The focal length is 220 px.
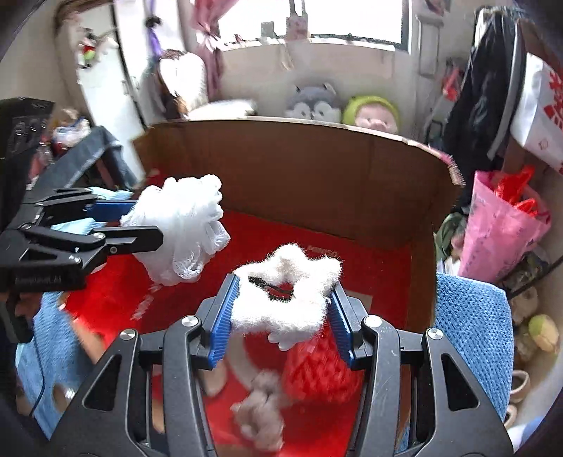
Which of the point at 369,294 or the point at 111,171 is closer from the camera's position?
the point at 369,294

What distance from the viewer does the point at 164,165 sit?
0.277 metres

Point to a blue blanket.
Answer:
[472, 327]

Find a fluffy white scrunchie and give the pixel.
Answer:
(285, 299)

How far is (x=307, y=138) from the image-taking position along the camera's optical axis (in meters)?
0.175

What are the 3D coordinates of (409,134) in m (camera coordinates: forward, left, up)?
(1.268, -0.929, 0.649)

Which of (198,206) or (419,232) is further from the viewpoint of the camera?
(419,232)

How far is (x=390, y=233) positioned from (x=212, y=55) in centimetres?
198.5

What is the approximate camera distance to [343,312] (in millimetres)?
84

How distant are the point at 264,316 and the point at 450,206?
15.1 centimetres

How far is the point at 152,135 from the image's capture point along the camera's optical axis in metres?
0.241

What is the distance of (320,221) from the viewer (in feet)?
0.810

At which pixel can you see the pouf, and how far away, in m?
(183, 225), 0.137 m

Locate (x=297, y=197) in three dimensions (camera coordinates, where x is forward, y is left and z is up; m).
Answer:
(0.232, -0.019, 0.030)

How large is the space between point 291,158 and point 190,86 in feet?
5.722

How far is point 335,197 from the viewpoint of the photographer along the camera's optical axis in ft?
0.692

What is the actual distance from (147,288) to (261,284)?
0.629ft

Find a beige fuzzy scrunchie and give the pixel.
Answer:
(260, 411)

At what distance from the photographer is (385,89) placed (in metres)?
1.146

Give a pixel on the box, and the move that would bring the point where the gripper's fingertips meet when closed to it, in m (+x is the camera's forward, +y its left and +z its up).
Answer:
[299, 176], offset (0.080, -0.018, 0.084)

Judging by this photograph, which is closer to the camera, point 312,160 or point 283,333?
point 283,333

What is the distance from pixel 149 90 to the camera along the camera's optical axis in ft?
4.040

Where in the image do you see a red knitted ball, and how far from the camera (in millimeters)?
[317,373], 123 millimeters
